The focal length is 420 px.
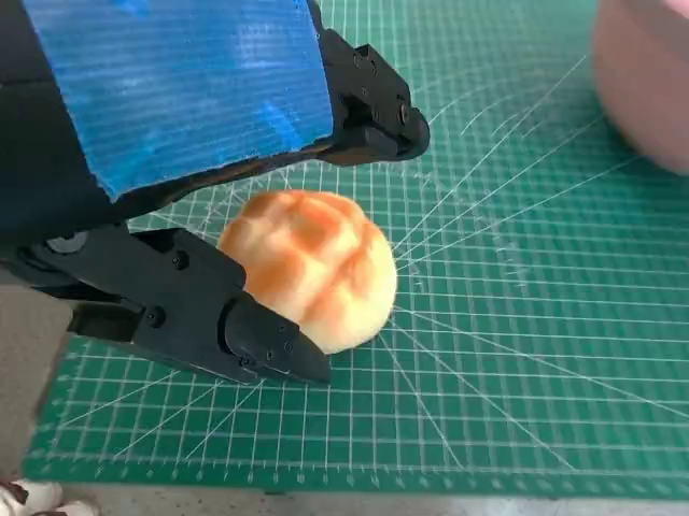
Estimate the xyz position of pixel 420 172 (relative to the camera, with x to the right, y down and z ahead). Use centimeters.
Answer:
(4.5, -5.2, 24.7)

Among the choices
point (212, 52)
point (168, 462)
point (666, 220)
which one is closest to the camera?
point (212, 52)

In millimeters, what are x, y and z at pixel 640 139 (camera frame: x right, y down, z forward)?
(163, -67, 229)

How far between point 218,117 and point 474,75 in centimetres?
28.3

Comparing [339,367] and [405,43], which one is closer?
[339,367]

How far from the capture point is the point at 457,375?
0.186m

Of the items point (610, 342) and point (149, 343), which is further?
point (610, 342)

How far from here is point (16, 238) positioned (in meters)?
0.054

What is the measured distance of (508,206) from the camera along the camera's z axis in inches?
9.38

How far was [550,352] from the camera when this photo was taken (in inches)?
7.67

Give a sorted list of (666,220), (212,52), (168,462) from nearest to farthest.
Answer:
(212,52)
(168,462)
(666,220)

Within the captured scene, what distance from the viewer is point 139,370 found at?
178mm

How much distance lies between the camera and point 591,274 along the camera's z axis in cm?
21.8

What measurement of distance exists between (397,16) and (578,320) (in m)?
0.265

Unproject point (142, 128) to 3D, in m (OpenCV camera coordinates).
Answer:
(-0.027, -0.018, 0.056)

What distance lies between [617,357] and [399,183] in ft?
0.456

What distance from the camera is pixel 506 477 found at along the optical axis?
166mm

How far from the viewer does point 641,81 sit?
205mm

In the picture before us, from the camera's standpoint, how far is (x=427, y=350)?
7.52 inches

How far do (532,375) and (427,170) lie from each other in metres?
0.126

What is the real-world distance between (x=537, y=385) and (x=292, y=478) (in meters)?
0.112

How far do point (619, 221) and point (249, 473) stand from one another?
9.15 inches
